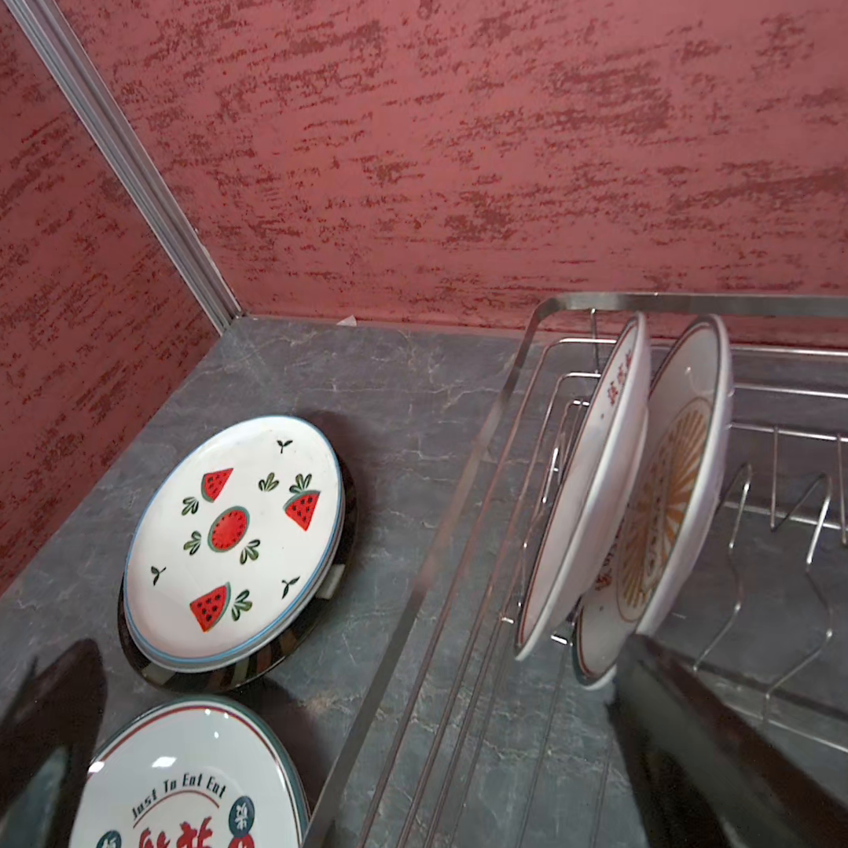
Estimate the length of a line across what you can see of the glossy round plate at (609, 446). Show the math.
Physical size: about 12.7 cm
Edges: (548, 631), (647, 333)
Apparent size = sqrt((647 - 548)^2 + (631 - 333)^2) = 314 px
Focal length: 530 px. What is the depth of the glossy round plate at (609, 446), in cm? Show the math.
Depth = focal length * physical size / apparent size = 530 * 12.7 / 314 = 21.4 cm
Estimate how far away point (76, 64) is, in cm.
59.4
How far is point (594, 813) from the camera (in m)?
0.270
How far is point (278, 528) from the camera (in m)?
0.434
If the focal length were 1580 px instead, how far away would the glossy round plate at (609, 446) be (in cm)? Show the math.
Depth = focal length * physical size / apparent size = 1580 * 12.7 / 314 = 63.9 cm
